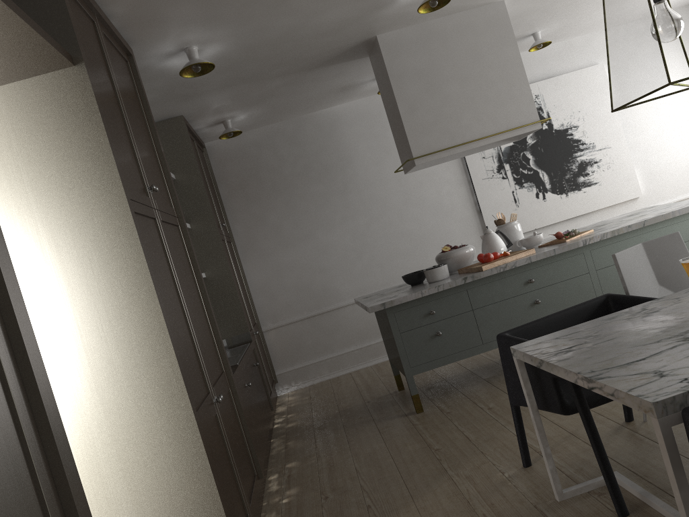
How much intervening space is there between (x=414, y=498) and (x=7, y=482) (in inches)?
76.8

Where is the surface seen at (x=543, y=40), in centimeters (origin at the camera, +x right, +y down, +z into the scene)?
(167, -184, 502)

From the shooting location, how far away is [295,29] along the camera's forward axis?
3412mm

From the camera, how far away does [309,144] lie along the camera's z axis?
5.47m

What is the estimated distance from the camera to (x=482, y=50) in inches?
157

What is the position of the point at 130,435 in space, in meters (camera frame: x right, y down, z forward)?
(-0.71, 0.58, 1.97)

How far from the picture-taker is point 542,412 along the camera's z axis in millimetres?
3052

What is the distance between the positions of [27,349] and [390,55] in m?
3.38

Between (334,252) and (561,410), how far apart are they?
11.6ft

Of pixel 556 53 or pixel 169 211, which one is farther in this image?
pixel 556 53

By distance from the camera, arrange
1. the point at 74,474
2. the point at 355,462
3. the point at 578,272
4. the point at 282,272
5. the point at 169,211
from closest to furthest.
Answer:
the point at 74,474 → the point at 169,211 → the point at 355,462 → the point at 578,272 → the point at 282,272

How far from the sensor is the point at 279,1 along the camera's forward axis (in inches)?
118

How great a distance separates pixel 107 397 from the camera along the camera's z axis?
6.45 feet

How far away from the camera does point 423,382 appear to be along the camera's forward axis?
4.34 m

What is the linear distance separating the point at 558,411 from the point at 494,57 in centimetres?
266

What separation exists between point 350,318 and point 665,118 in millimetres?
3588

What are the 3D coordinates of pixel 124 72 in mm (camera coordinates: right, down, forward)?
(-1023, -864, 2771)

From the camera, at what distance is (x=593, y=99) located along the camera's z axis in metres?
5.64

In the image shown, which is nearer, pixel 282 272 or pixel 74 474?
pixel 74 474

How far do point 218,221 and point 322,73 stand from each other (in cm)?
144

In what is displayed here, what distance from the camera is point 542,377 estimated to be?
2.14 meters

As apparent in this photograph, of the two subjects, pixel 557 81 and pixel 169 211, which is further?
pixel 557 81

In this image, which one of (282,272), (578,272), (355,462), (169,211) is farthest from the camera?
(282,272)
